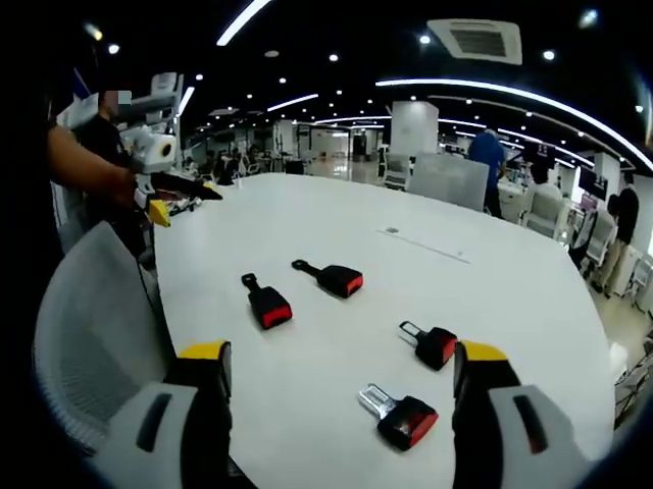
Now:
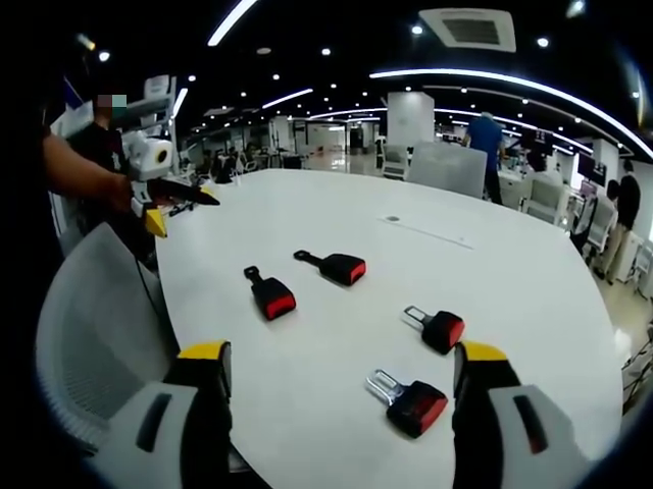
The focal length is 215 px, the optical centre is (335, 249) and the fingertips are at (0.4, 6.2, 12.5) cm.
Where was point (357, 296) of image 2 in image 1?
[353, 309]
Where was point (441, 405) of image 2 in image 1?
[431, 421]
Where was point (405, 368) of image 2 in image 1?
[398, 383]
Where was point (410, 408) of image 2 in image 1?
[401, 422]
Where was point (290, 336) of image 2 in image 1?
[286, 347]
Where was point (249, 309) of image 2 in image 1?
[245, 316]
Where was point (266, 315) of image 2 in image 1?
[262, 324]
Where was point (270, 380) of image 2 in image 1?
[266, 388]
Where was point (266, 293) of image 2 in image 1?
[263, 302]
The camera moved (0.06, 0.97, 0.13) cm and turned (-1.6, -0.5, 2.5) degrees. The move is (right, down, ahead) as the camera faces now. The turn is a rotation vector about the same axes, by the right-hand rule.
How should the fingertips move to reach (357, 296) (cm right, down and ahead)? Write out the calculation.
In image 1: (353, 309)
Lens distortion: small
With the camera's turn undone = (353, 309) rotated by (1.6, 0.5, -2.5) degrees = (357, 302)
Parallax in y = 302 - 296 = 6 px, too small to triangulate
Depth ≈ 32.6 cm
Right of the camera ≈ 3.5 cm
Down from the camera ≈ 7.4 cm
From the fingertips = (right, down, depth) - fingertips = (3.5, 7.4, 32.6) - (0.4, 6.2, 12.5) = (3.1, 1.2, 20.1) cm
Is that point where the fingertips would close? no
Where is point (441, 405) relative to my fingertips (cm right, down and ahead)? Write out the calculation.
In image 1: (431, 421)
Lens distortion: too large to triangulate
Depth ≈ 14.2 cm
Right of the camera ≈ 9.9 cm
Down from the camera ≈ 14.6 cm
From the fingertips = (right, down, depth) - fingertips = (9.9, 14.6, 14.2) - (0.4, 6.2, 12.5) = (9.5, 8.4, 1.7) cm
Is that point where the fingertips would close? no
